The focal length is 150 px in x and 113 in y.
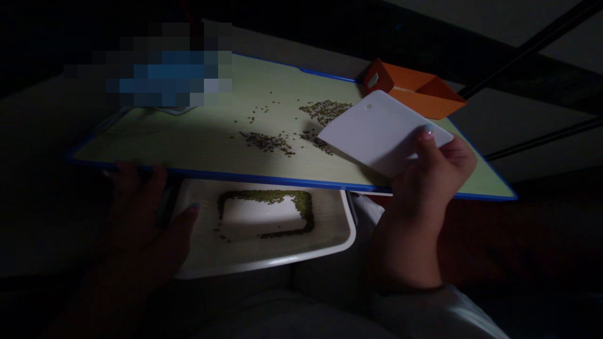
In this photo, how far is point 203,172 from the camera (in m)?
0.18

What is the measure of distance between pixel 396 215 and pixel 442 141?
0.13 metres

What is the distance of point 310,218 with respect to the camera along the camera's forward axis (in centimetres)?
32.3

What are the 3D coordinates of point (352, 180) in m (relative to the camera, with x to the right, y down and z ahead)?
(0.063, 0.019, 0.209)

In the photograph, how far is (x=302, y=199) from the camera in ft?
1.11

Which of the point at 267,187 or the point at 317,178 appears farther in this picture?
the point at 267,187

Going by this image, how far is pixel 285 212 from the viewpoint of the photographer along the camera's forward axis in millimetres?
314

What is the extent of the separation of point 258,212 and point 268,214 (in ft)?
0.07

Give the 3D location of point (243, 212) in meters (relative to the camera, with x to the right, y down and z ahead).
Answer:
(-0.125, 0.109, 0.290)

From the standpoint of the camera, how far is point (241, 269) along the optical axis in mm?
167

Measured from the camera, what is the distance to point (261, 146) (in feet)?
0.70

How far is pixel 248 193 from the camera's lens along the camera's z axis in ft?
1.01

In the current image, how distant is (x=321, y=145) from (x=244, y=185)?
198 mm

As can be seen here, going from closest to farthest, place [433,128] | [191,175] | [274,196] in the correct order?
[433,128], [191,175], [274,196]

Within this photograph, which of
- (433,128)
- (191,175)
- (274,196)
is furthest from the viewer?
(274,196)

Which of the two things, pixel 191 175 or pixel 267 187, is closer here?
pixel 191 175

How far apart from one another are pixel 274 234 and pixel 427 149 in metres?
0.30

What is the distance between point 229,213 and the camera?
0.28m

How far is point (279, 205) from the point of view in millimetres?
319

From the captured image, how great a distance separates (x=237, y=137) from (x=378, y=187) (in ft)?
0.73

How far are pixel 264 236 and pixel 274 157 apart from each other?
207 millimetres

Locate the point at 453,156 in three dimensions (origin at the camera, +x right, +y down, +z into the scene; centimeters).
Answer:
(15.1, -1.9, 15.4)

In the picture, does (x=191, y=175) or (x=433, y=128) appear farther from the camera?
(x=191, y=175)
